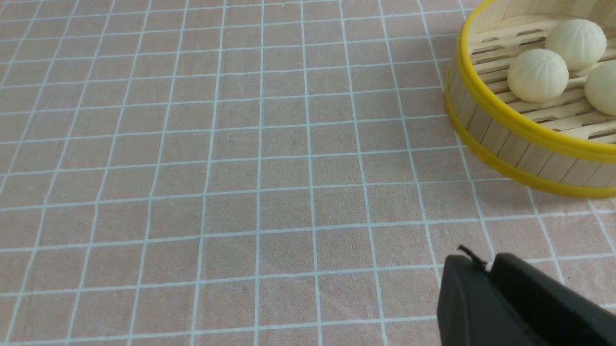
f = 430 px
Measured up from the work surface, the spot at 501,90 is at 0.026 m.
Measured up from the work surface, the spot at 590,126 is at 0.028 m.
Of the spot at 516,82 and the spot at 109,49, the spot at 516,82 is higher.
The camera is 0.339 m above the work surface.
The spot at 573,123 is 0.028 m above the work surface.
